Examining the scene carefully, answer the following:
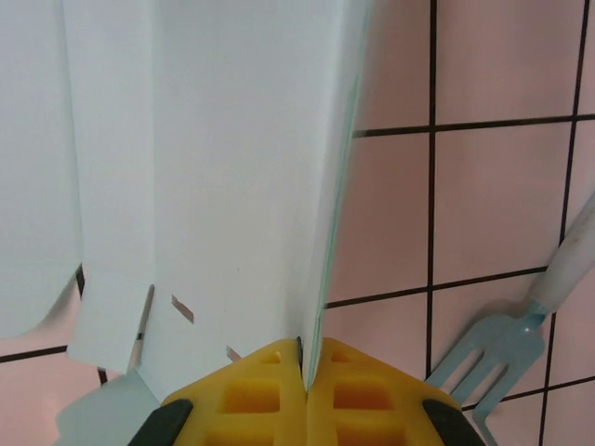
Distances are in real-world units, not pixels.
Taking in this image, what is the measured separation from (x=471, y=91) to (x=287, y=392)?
209mm

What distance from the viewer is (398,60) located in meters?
0.199

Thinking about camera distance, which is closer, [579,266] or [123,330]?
[123,330]

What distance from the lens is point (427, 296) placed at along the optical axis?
237 millimetres

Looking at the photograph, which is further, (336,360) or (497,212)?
(497,212)

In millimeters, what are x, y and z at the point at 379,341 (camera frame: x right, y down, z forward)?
(53, 74, 236)

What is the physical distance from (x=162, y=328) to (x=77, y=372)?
0.055 metres

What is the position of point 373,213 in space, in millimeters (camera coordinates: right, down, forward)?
(45, -8, 216)

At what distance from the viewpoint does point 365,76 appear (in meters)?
0.197

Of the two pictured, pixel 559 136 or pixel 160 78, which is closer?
pixel 160 78

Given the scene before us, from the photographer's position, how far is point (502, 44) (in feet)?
0.687

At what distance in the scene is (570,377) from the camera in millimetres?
280

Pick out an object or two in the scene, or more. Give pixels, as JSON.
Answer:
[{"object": "paper box", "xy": [231, 186]}]

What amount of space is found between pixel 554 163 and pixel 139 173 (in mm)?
251

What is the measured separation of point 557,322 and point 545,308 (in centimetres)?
4.5

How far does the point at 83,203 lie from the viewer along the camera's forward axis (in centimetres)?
18.5

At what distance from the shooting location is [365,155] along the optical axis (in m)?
0.207

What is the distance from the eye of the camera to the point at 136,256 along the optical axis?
192 mm
